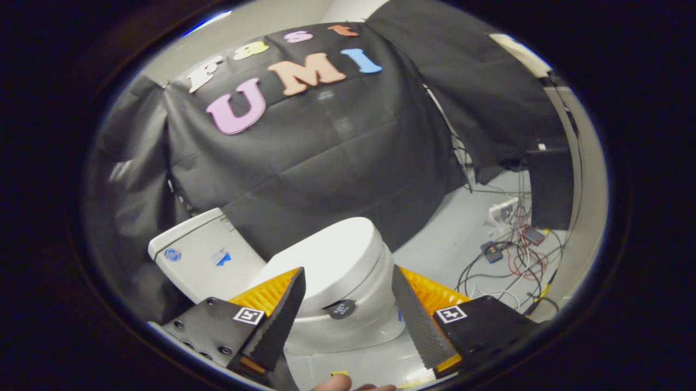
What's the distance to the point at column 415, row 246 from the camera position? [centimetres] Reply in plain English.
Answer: The camera sees the point at column 415, row 246 at a depth of 86.2 cm.
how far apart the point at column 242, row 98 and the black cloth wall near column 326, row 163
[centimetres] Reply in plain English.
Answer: From the point at column 242, row 98 to the black cloth wall near column 326, row 163 it is 61.5 cm.
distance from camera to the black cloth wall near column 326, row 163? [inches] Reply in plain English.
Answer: From the viewpoint of this photo, the black cloth wall near column 326, row 163 is 30.4 in away.
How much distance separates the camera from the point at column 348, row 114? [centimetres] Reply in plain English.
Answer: Measured from the camera, the point at column 348, row 114 is 75.6 cm away.
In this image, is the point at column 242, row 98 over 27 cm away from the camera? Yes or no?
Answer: Yes.
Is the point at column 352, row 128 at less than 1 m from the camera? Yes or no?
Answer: Yes.
